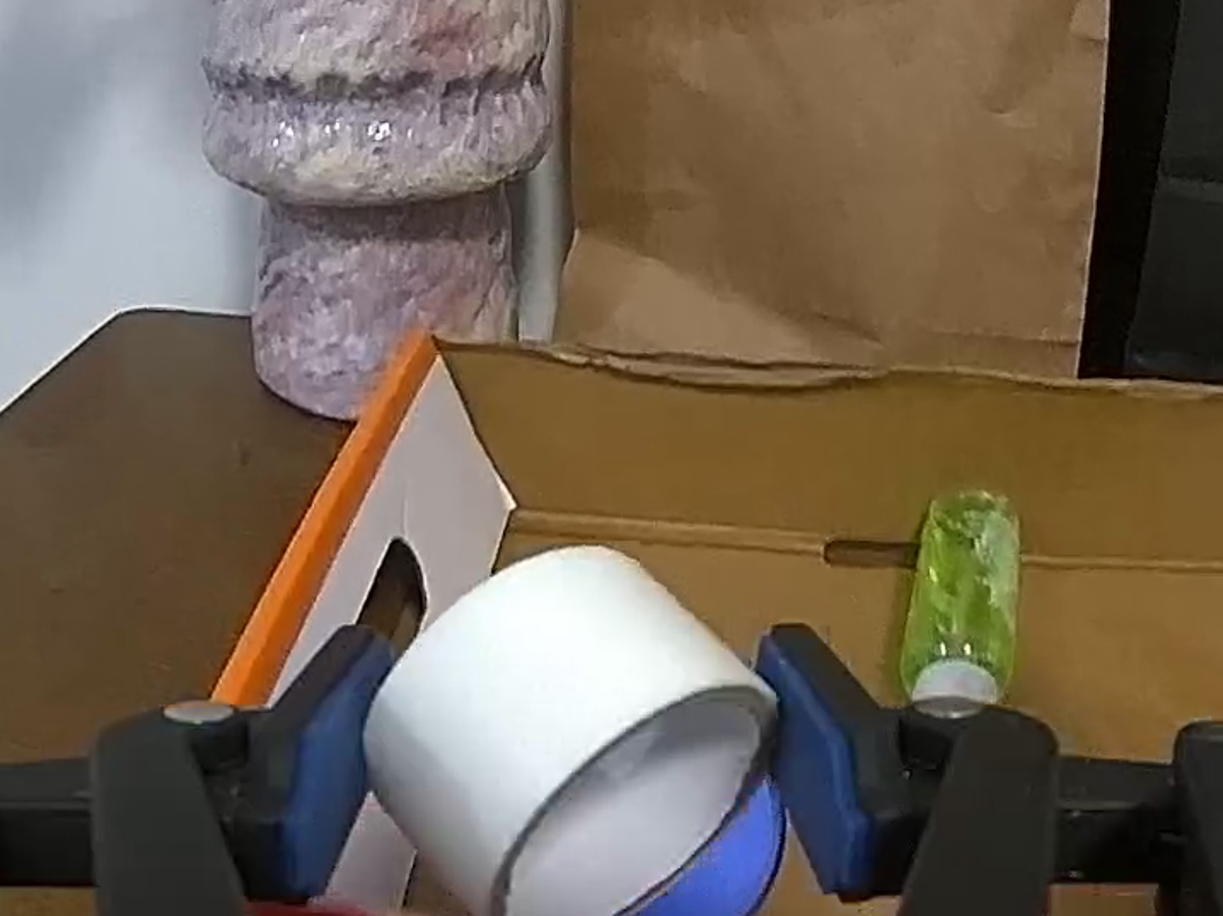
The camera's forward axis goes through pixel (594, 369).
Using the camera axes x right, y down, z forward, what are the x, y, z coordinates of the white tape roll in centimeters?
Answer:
[-0.1, 3.9, 12.1]
